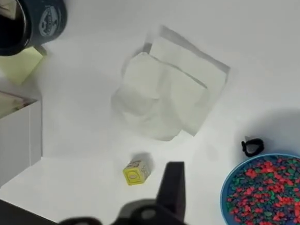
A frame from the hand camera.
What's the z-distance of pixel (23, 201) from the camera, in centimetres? 82.3
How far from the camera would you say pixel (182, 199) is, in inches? 5.4
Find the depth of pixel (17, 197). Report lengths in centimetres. 82.3
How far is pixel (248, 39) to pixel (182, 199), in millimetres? 426
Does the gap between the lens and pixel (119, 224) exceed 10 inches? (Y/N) N
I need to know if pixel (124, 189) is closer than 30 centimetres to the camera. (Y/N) N
